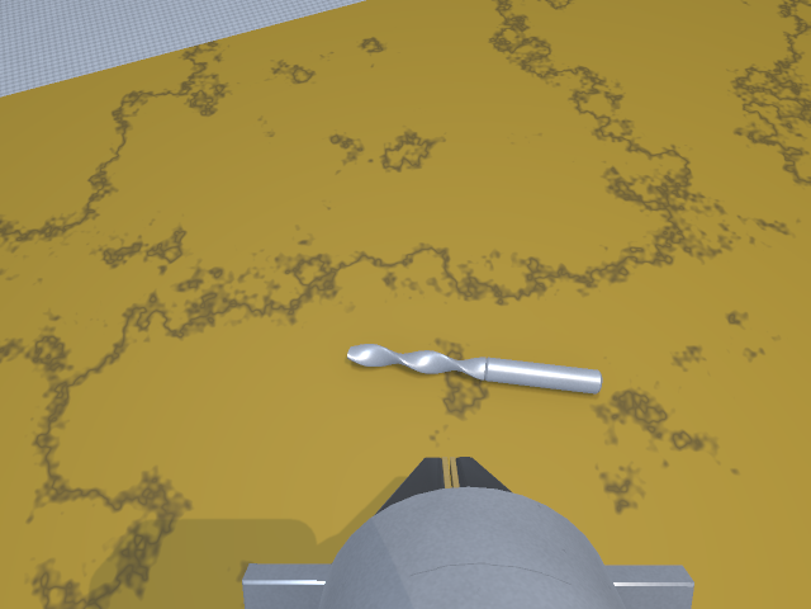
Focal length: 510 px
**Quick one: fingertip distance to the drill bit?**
0.067 metres.

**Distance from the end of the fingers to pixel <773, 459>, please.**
0.149 metres.

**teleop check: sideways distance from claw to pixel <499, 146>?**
Right 0.038 metres.

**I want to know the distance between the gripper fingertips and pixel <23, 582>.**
0.173 metres.

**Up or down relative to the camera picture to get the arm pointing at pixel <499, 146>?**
Up.

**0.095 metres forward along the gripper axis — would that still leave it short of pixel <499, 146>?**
Yes.

